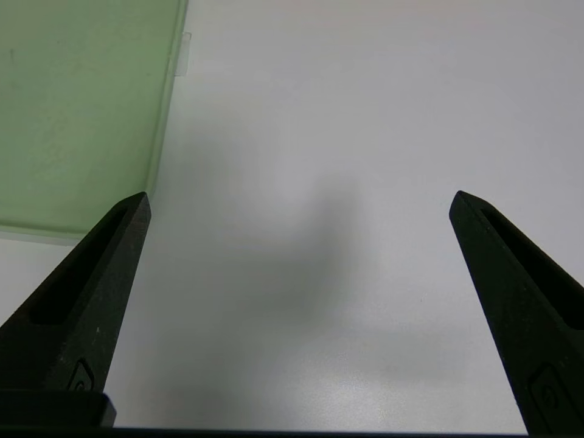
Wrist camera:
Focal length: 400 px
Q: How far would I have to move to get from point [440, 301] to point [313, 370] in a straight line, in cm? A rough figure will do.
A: Roughly 8 cm
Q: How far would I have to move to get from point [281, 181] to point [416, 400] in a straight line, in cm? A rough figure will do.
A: Roughly 14 cm
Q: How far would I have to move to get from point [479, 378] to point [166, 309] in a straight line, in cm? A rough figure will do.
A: Roughly 17 cm
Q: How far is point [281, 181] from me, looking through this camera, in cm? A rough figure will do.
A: Roughly 23 cm
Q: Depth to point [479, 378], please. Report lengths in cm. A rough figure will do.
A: Roughly 21 cm
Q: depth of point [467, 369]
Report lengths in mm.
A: Roughly 212 mm
